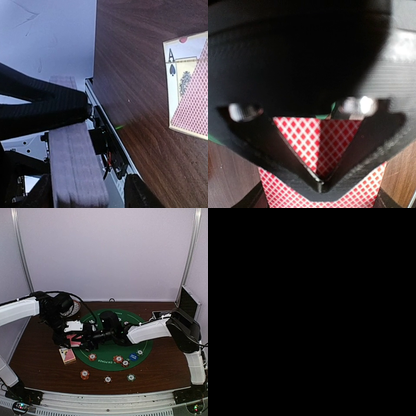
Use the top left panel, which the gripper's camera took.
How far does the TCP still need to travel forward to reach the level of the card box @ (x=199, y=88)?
2.7 inches.
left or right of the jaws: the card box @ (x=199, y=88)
Right.
